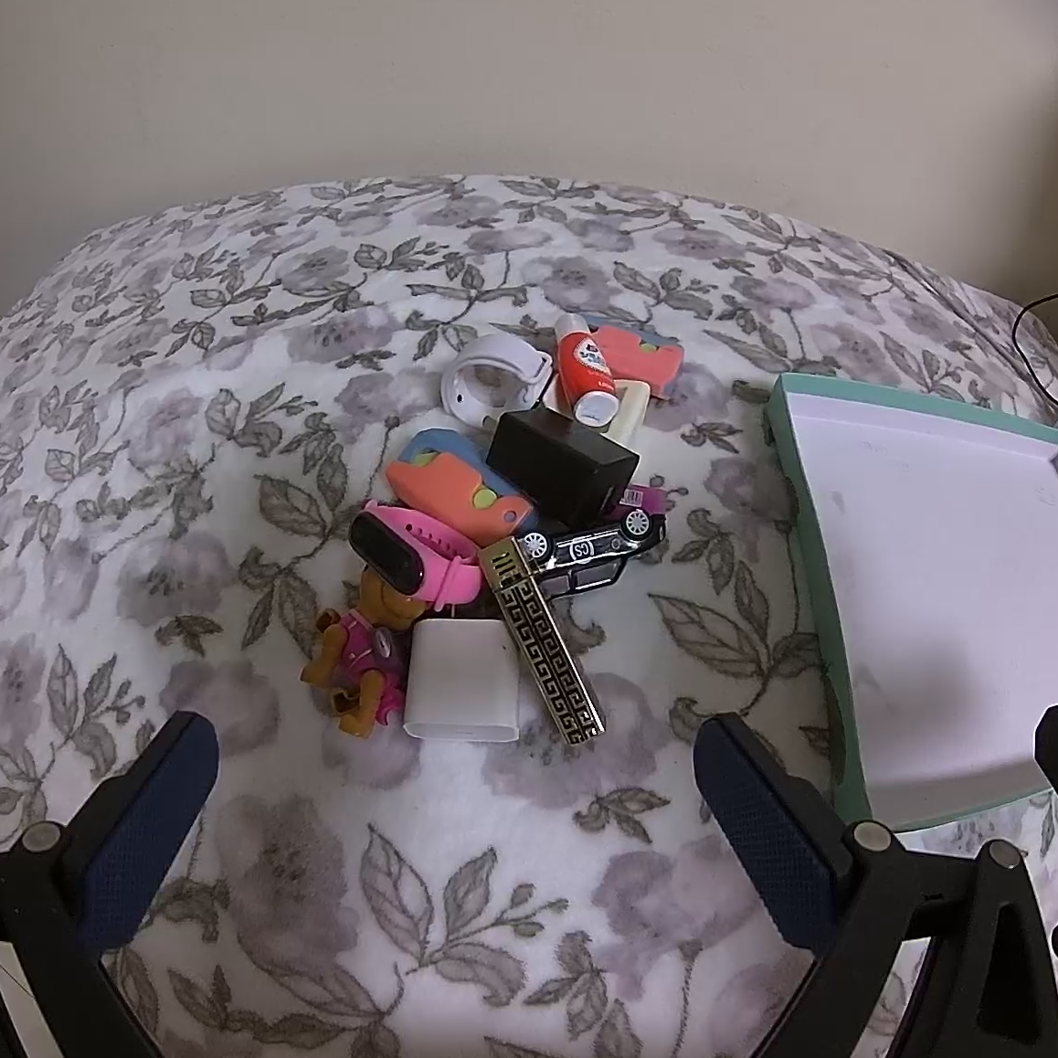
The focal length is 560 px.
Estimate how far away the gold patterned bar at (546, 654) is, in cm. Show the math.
True size ≈ 8.0 cm
Opposite edges: (493, 544), (588, 740)
Size in the image = √((588 - 493)² + (740 - 544)²) = 218 px
Depth = focal length × true size / size in the image = 560 × 8.0 / 218 = 20.6 cm
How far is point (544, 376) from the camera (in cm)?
25.9
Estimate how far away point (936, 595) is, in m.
0.208
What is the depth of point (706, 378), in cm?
29.6
